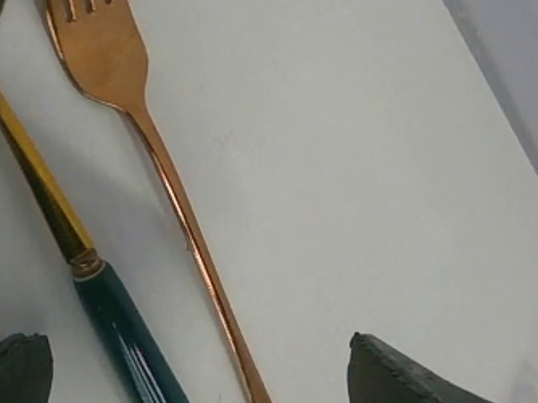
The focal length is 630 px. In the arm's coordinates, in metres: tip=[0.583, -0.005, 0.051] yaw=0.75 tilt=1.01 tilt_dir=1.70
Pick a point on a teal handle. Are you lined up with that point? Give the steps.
Teal handle: pixel (148, 382)
Where the gripper would land, going straight down: (143, 333)
Gap right in the picture ≈ 0.002 m
Gap up in the picture ≈ -0.013 m
Picture right, in the arm's axes = (cos(yaw), sin(yaw)) = (cos(0.75), sin(0.75)) = (0.732, 0.682)
Picture up, in the arm's axes = (-sin(yaw), cos(yaw)) = (-0.682, 0.732)
Move = gap right * picture right + gap up * picture up = 0.002 * (0.732, 0.682) + (-0.013) * (-0.682, 0.732) = (0.010, -0.008) m
New position = tip + move = (0.583, -0.005) + (0.010, -0.008) = (0.593, -0.013) m
Length of the move = sqrt(0.010^2 + (-0.008)^2) = 0.013 m
Lined up (within 0.02 m)? 0.013 < 0.02, so yes
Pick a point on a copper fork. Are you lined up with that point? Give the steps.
Copper fork: pixel (163, 168)
Where the gripper would land, going straight down: (143, 333)
Gap right in the picture ≈ 0.008 m
Gap up in the picture ≈ 0.043 m
Picture right, in the arm's axes = (cos(yaw), sin(yaw)) = (cos(0.75), sin(0.75)) = (0.732, 0.682)
Picture up, in the arm's axes = (-sin(yaw), cos(yaw)) = (-0.682, 0.732)
Move = gap right * picture right + gap up * picture up = 0.008 * (0.732, 0.682) + 0.043 * (-0.682, 0.732) = (-0.023, 0.037) m
New position = tip + move = (0.583, -0.005) + (-0.023, 0.037) = (0.560, 0.032) m
Length of the move = sqrt((-0.023)^2 + 0.037^2) = 0.044 m
Lined up (within 0.02 m)? 0.044 >= 0.02, so no
